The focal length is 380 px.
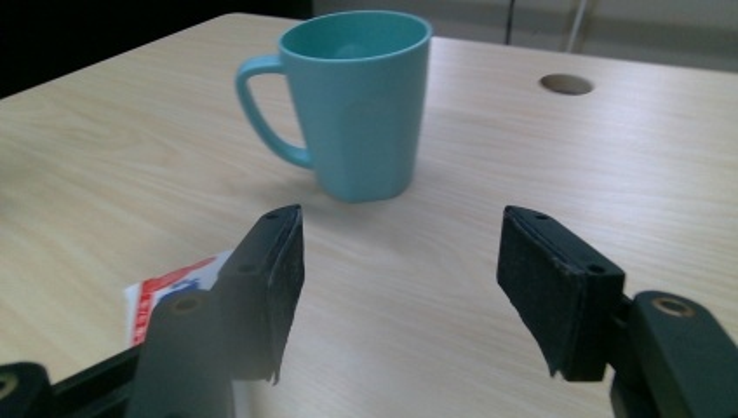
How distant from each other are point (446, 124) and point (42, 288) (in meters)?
0.304

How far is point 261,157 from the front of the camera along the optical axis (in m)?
0.306

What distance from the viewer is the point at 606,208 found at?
0.791ft

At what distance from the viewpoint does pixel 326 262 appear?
0.724ft

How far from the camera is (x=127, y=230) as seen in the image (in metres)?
0.251

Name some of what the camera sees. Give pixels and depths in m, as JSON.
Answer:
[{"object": "mug", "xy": [357, 105], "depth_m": 0.201}]

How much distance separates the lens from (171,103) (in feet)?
1.282

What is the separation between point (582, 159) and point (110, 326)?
1.055 feet

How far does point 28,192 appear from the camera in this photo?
29.0cm

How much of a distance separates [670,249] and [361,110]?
7.55 inches

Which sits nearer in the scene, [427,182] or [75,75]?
[427,182]

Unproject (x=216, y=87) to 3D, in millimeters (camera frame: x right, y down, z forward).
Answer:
(-166, -132, 414)

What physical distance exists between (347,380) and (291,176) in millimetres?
161

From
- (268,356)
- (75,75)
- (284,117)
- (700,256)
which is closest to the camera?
(268,356)

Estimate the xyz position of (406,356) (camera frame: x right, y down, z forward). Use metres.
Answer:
(0.018, 0.069, 0.176)

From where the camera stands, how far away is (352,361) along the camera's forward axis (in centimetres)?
17.5

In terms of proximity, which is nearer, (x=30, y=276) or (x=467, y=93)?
(x=30, y=276)

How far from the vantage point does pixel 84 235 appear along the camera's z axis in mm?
249
